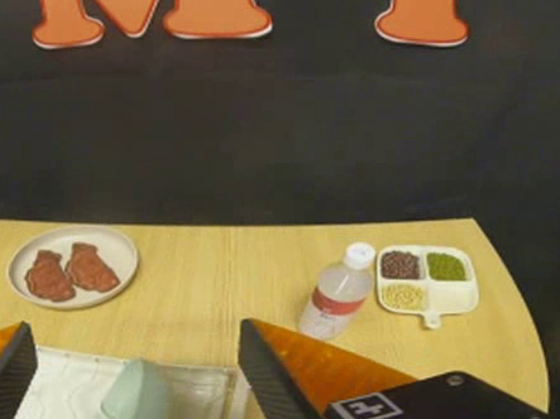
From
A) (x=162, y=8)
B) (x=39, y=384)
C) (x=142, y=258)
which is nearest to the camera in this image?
(x=39, y=384)

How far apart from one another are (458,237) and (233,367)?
0.47 metres

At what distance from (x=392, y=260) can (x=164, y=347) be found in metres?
0.36

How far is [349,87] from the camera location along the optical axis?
1.863 feet

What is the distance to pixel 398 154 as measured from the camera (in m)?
0.64

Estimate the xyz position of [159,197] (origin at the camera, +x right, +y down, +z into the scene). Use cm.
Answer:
(-19.5, -2.2, 65.6)

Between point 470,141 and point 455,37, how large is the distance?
0.19 meters

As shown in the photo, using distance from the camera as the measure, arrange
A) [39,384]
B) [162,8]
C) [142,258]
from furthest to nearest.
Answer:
[142,258] → [162,8] → [39,384]

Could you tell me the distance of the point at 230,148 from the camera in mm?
614

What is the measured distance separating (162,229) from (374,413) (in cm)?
59.8

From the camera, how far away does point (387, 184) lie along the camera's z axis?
67.5 cm

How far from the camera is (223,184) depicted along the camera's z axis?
65.2cm

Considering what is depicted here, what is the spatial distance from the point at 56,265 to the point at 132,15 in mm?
421

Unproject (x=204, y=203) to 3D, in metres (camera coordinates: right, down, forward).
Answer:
(-0.124, -0.011, 0.672)

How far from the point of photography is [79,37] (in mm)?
474

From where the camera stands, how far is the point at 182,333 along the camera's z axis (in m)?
0.48

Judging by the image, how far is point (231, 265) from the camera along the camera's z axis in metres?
0.59

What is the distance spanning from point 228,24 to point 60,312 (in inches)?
19.46

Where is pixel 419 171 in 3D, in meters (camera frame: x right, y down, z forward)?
(0.236, -0.067, 0.663)

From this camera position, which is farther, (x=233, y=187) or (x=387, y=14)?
(x=233, y=187)

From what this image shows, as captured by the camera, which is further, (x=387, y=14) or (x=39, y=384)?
(x=387, y=14)

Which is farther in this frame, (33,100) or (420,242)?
(420,242)

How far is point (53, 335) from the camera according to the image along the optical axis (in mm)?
442
